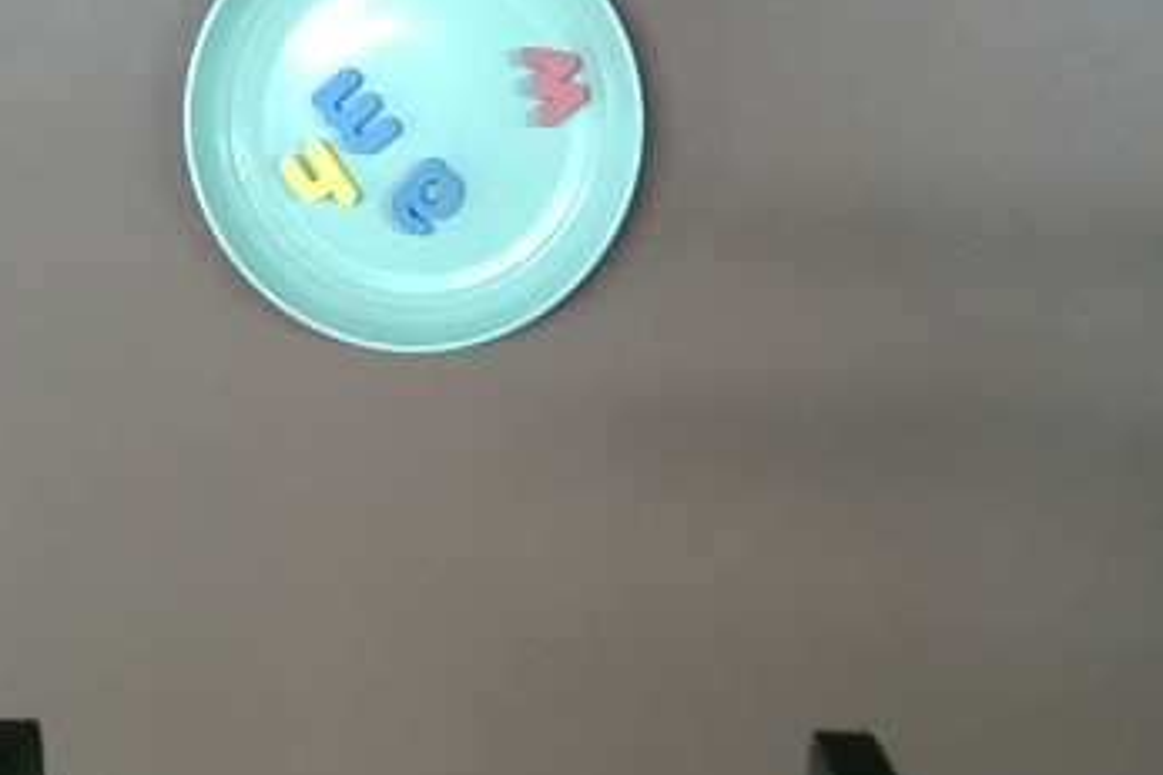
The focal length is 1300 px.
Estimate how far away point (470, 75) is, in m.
0.576
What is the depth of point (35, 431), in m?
0.613
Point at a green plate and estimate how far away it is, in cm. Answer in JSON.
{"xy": [263, 209], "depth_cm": 58.3}
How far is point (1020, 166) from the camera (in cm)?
59.2
